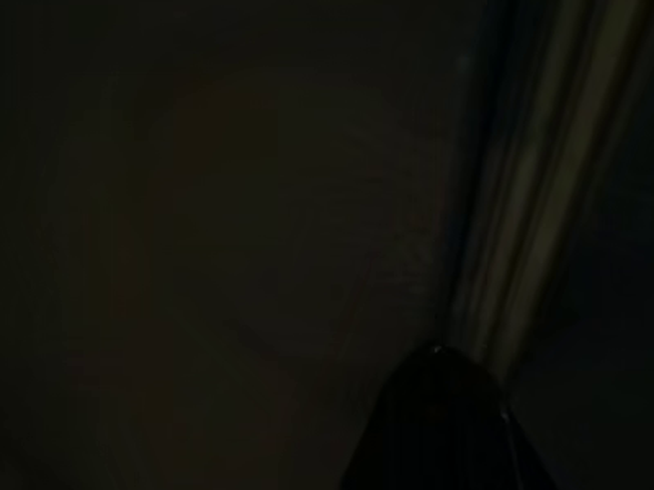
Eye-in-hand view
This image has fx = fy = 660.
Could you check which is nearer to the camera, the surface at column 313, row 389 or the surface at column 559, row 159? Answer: The surface at column 559, row 159.
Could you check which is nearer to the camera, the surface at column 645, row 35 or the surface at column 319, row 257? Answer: The surface at column 645, row 35.
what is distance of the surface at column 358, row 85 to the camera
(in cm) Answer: 8.5 centimetres.
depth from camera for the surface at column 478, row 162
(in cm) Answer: 8.3 centimetres.
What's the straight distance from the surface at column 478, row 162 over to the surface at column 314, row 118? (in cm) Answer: 2.2 centimetres.
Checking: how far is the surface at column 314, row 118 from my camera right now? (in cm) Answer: 8.9 centimetres.
